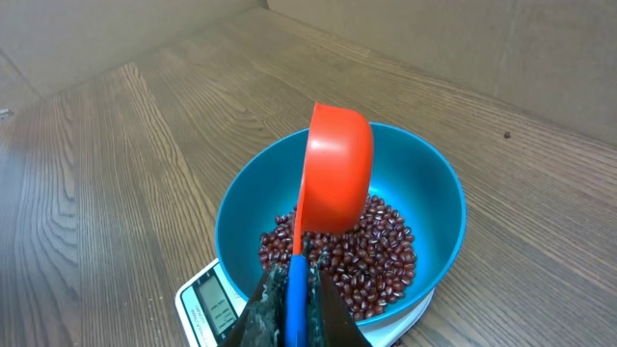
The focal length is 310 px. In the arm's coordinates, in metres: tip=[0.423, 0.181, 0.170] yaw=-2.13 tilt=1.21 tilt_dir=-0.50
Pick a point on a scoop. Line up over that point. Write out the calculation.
Scoop: at (336, 169)
Spot straight below the gripper: (305, 286)
Offset right in the picture ≈ 0.013 m
Offset up in the picture ≈ 0.049 m
Picture right, in the arm's axes = (cos(yaw), sin(yaw)) = (cos(-2.13), sin(-2.13)) = (-0.531, -0.848)
Picture up, in the arm's axes = (-sin(yaw), cos(yaw)) = (0.848, -0.531)
Move = offset right · picture right + offset up · picture up = 0.013 · (-0.531, -0.848) + 0.049 · (0.848, -0.531) = (0.035, -0.037) m
New position = tip + move = (0.423, 0.181) + (0.035, -0.037) = (0.458, 0.144) m
Length of the move = √(0.035² + (-0.037)²) = 0.051 m
Lined up to begin with (within 0.02 m)? 0.051 ≥ 0.02, so no
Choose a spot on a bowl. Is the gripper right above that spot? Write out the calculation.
Bowl: at (430, 193)
Spot straight below the gripper: (305, 286)
Offset right in the picture ≈ 0.078 m
Offset up in the picture ≈ 0.113 m
Picture right, in the arm's axes = (cos(yaw), sin(yaw)) = (cos(-2.13), sin(-2.13)) = (-0.531, -0.848)
Picture up, in the arm's axes = (-sin(yaw), cos(yaw)) = (0.848, -0.531)
Move = offset right · picture right + offset up · picture up = 0.078 · (-0.531, -0.848) + 0.113 · (0.848, -0.531) = (0.054, -0.126) m
New position = tip + move = (0.423, 0.181) + (0.054, -0.126) = (0.477, 0.055) m
Length of the move = √(0.054² + (-0.126)²) = 0.137 m
Lined up (within 0.02 m)? 0.137 ≥ 0.02, so no
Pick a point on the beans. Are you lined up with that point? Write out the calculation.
Beans: at (380, 255)
Spot straight below the gripper: (305, 286)
Offset right in the picture ≈ 0.034 m
Offset up in the picture ≈ 0.079 m
Picture right, in the arm's axes = (cos(yaw), sin(yaw)) = (cos(-2.13), sin(-2.13)) = (-0.531, -0.848)
Picture up, in the arm's axes = (-sin(yaw), cos(yaw)) = (0.848, -0.531)
Move = offset right · picture right + offset up · picture up = 0.034 · (-0.531, -0.848) + 0.079 · (0.848, -0.531) = (0.049, -0.071) m
New position = tip + move = (0.423, 0.181) + (0.049, -0.071) = (0.472, 0.110) m
Length of the move = √(0.049² + (-0.071)²) = 0.086 m
Lined up (within 0.02 m)? 0.086 ≥ 0.02, so no
